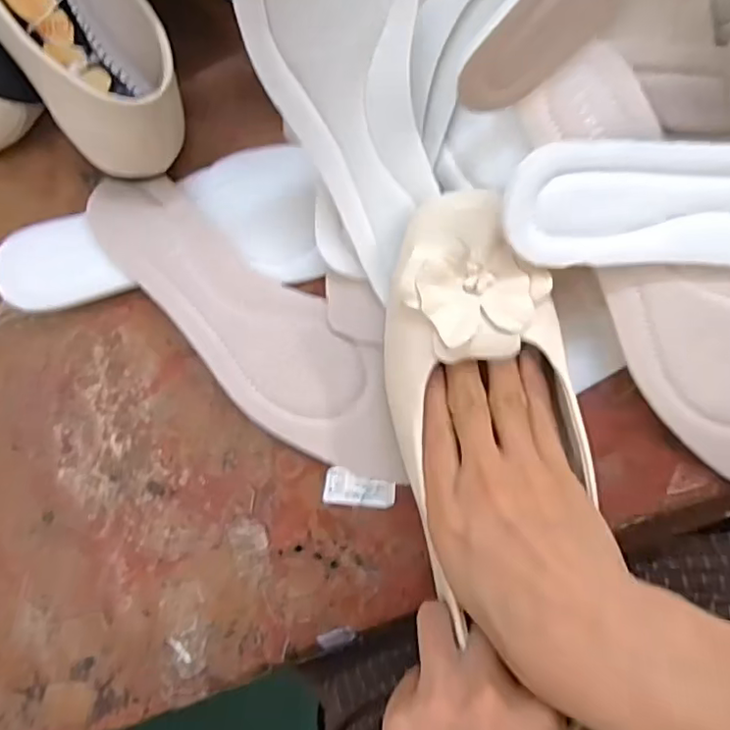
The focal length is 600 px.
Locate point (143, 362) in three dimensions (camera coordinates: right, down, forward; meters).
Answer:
(-0.136, -0.004, 0.364)

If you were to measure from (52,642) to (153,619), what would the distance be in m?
0.06

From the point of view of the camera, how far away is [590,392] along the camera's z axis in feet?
1.10

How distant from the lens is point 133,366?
1.200 feet

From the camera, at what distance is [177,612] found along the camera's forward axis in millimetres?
367

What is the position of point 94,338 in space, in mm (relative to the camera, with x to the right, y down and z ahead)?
(-168, -19, 368)

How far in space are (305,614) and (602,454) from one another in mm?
185

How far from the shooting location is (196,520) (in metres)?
0.36

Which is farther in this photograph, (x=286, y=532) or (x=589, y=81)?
(x=286, y=532)

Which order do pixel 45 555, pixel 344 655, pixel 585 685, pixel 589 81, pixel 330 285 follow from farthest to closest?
pixel 344 655 > pixel 45 555 > pixel 330 285 > pixel 589 81 > pixel 585 685

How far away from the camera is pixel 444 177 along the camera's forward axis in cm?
30.9

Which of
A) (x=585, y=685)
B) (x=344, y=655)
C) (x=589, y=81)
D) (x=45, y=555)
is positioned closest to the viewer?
(x=585, y=685)

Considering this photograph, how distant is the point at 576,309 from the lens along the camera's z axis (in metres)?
0.33

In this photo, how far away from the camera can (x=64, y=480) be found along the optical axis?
0.37 metres

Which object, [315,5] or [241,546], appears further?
[241,546]

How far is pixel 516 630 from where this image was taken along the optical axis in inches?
9.93

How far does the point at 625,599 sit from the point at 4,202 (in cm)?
40.4

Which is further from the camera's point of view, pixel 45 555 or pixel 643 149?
pixel 45 555

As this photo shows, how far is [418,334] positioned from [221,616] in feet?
0.67

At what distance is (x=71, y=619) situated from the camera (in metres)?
0.37

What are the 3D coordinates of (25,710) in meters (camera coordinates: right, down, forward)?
(-0.202, 0.200, 0.378)

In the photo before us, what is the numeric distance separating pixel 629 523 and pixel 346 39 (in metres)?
0.28

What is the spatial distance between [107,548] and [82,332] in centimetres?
13.1
